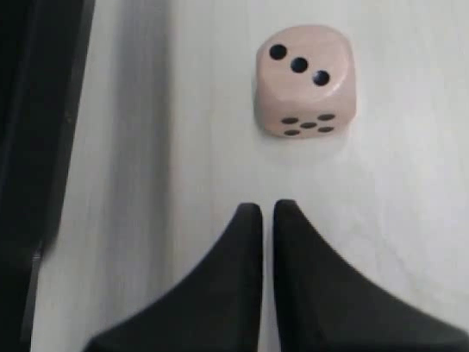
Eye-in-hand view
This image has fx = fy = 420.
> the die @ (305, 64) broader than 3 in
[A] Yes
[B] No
B
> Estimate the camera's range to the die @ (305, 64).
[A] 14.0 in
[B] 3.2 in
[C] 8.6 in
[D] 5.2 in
D
